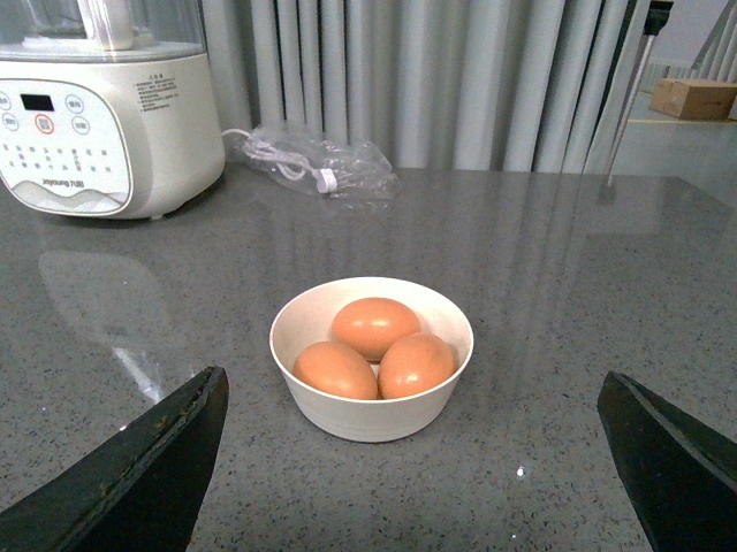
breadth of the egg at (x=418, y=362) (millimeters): 44
